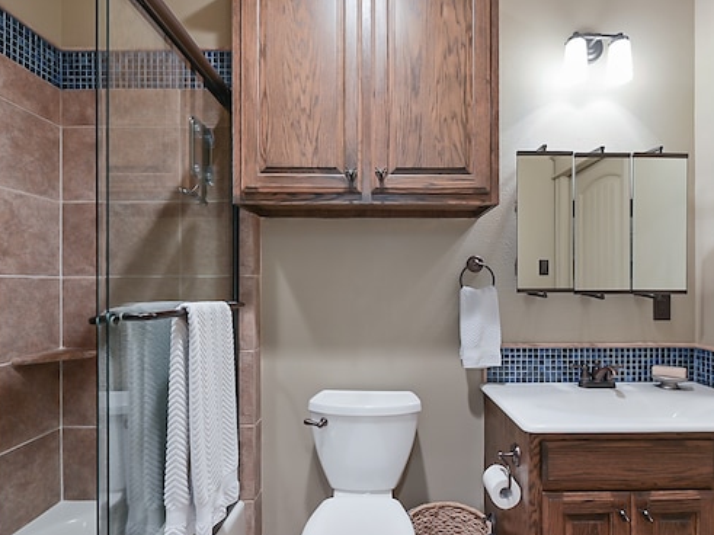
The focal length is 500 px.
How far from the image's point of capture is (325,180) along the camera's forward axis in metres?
1.77

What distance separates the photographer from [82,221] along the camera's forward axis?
6.84 feet

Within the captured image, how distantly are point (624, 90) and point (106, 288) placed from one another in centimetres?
211

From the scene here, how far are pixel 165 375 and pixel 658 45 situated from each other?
2302 millimetres

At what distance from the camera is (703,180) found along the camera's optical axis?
2.00 meters

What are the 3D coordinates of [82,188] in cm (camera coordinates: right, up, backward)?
(-111, 32, -209)

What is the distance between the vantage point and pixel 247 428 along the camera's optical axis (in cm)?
200

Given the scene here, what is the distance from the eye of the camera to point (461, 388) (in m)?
2.09

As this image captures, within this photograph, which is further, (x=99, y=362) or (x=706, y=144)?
(x=706, y=144)

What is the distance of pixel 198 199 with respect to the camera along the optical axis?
5.41 ft

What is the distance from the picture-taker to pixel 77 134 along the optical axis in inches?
82.4

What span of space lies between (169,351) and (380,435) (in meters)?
0.89

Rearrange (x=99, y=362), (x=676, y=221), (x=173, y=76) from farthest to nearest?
1. (x=676, y=221)
2. (x=173, y=76)
3. (x=99, y=362)

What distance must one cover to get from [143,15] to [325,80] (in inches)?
24.3

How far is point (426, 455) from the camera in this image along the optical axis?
2083mm

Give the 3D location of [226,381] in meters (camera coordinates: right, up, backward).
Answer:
(-0.41, -0.36, -1.57)

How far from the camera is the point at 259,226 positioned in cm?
214

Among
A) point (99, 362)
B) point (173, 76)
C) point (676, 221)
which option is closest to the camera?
point (99, 362)

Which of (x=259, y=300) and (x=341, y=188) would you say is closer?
(x=341, y=188)

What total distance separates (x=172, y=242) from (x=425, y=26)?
1.13m

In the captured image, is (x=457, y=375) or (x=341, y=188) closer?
(x=341, y=188)

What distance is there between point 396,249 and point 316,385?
2.22 ft

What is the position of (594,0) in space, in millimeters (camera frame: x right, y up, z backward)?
(1009, 1132, -2092)
